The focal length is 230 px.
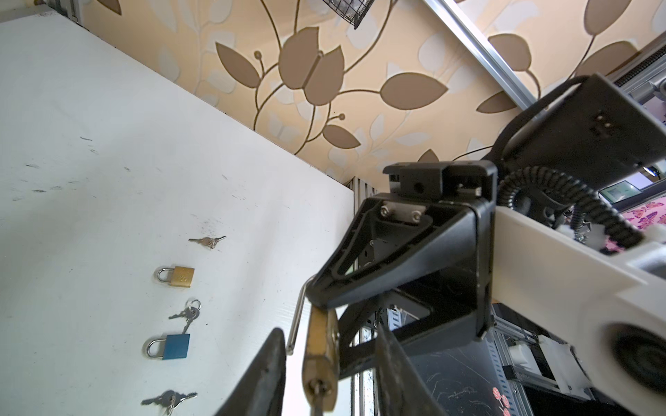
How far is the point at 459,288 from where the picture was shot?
126mm

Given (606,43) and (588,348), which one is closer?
(588,348)

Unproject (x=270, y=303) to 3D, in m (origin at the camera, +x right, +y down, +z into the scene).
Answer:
(-0.100, 0.145, 0.375)

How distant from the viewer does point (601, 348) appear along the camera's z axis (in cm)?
8.4

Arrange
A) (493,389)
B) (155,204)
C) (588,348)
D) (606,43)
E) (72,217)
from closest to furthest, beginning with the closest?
(588,348), (72,217), (155,204), (606,43), (493,389)

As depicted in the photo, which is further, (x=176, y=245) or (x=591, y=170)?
(x=176, y=245)

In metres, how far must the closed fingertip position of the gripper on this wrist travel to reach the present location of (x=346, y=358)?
0.02

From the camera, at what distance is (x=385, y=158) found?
0.68 metres

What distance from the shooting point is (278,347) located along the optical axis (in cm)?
8.0

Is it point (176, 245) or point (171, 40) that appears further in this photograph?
point (171, 40)

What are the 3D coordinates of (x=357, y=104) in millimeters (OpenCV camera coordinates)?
(61, -244, 584)

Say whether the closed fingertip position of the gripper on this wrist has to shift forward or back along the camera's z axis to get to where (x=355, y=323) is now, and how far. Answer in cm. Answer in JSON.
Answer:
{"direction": "forward", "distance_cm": 3.1}

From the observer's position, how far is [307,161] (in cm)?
70.8

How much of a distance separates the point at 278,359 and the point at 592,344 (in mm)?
116

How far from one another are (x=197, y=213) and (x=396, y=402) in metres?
0.40

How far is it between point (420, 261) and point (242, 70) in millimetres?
609

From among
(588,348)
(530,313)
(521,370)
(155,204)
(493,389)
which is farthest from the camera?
(521,370)

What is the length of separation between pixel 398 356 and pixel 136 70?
0.65 metres

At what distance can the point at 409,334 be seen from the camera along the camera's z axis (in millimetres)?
112

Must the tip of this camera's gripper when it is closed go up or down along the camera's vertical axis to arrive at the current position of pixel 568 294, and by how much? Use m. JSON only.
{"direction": "up", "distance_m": 0.018}

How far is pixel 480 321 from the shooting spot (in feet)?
0.42

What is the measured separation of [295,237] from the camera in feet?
1.55

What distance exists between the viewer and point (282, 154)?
1.911 feet

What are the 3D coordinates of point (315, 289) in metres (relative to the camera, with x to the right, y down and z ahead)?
(-0.007, 0.032, 0.099)

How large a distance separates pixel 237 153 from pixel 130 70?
24.8 centimetres

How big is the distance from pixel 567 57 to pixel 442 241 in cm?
65.3

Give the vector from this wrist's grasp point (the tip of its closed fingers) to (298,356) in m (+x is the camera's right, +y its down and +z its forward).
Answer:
(-0.051, 0.163, 0.263)
